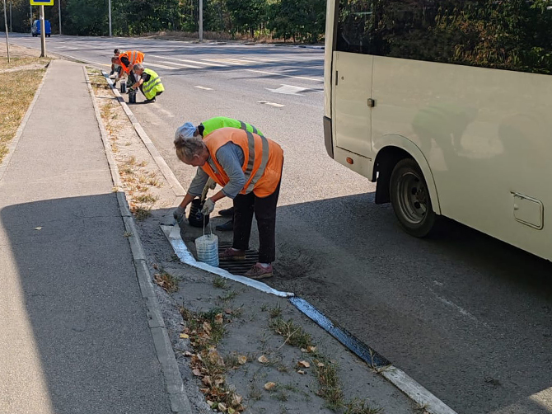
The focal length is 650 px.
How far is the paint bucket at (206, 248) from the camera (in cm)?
589.5
